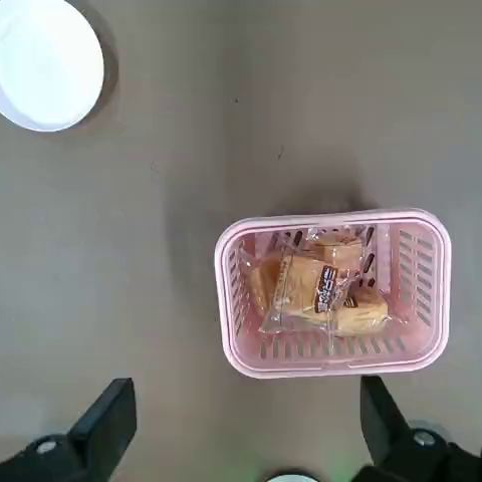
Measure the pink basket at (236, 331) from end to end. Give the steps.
Real size ≈ 26.6 cm
Edge pixels: (218, 297), (449, 290)
Apparent size = √((449 - 218)² + (297 - 290)²) = 231 px
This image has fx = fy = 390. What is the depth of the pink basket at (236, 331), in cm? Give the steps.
Distance from the camera = focal length × real size / apparent size = 390 × 26.6 / 231 = 44.9 cm
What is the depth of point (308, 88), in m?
0.557
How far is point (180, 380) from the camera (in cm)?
65.7
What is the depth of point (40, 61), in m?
0.560
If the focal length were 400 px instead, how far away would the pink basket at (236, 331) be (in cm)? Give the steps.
Distance from the camera = focal length × real size / apparent size = 400 × 26.6 / 231 = 46.1 cm
